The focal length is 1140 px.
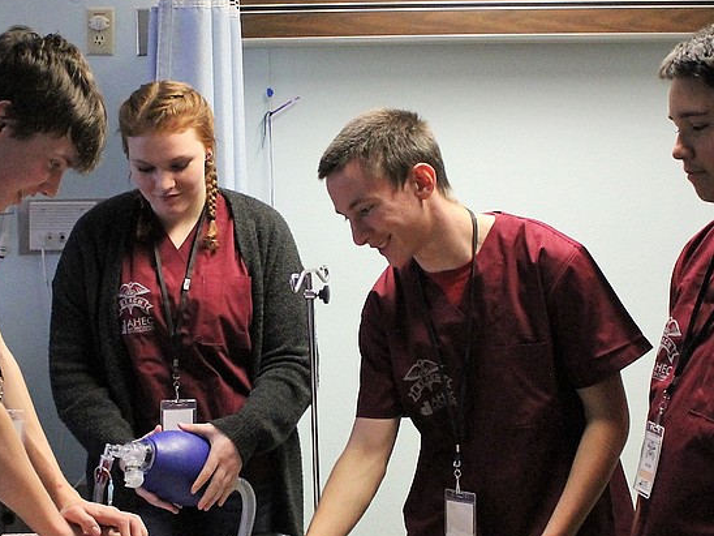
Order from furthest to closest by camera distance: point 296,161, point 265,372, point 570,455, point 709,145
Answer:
point 296,161
point 265,372
point 570,455
point 709,145

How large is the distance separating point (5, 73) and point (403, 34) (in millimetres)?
1353

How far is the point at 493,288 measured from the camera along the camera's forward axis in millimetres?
1936

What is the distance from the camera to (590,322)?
1888 mm

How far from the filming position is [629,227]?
3.04 meters

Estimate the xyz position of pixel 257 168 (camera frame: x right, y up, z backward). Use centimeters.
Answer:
(-26, 26, -299)

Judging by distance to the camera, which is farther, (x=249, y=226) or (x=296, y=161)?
(x=296, y=161)

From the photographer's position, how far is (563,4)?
2.93 m

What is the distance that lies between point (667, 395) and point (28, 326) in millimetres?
1865

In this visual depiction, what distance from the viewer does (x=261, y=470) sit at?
93.3 inches

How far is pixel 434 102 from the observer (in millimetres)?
3005

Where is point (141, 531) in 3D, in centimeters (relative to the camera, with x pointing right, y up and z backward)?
(-38, -46, -195)

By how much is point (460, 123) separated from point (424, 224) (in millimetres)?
1103

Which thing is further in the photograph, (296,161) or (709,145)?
(296,161)

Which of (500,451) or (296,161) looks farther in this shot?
(296,161)

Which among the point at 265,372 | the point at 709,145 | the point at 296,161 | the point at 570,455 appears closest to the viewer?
the point at 709,145

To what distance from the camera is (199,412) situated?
7.65 ft

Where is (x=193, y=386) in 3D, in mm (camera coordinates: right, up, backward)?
(-340, -246, -2344)

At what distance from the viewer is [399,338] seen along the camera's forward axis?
2.02m

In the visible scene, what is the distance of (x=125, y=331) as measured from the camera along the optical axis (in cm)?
237

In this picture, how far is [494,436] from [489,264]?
0.96 feet

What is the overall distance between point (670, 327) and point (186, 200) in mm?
1064

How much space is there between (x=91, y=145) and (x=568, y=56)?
155 cm
